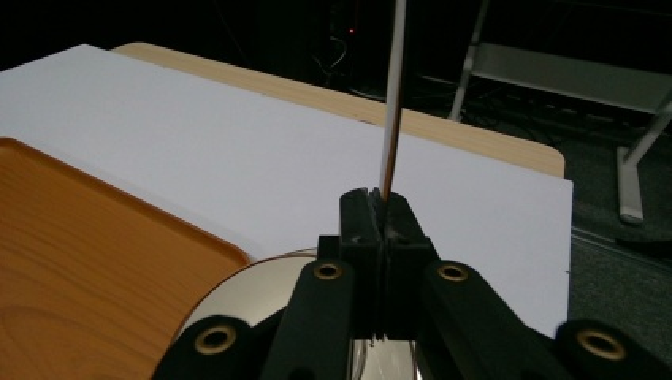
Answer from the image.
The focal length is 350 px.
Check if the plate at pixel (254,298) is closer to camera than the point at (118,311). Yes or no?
Yes.

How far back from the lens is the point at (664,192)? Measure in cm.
About 137.8 cm.

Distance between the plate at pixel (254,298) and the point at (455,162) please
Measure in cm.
roughly 27.5 cm

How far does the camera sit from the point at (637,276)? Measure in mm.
Somewhere near 1090 mm.

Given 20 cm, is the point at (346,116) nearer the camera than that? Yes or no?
No.

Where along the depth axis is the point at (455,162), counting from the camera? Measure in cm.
Depth: 38.1 cm.

